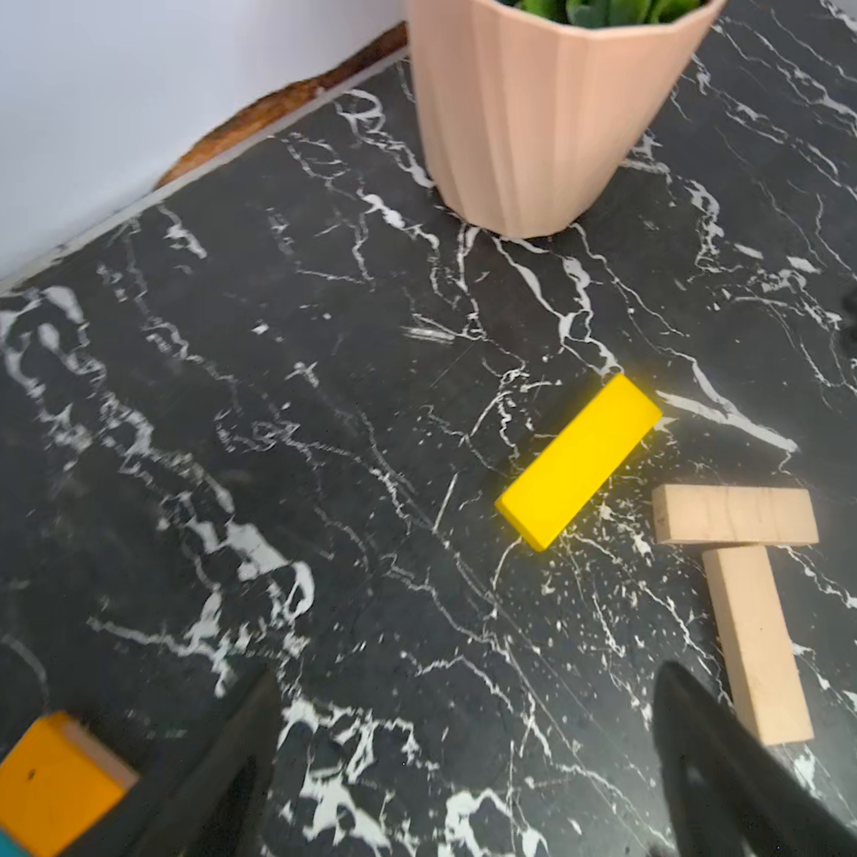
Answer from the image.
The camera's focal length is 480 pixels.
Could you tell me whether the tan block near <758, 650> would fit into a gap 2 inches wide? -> yep
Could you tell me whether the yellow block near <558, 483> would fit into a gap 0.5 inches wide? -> nope
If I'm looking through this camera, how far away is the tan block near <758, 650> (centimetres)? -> 21.1
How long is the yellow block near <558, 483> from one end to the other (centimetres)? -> 9.1
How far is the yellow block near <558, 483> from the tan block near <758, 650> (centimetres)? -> 11.0
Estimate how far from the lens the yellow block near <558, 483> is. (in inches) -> 8.8
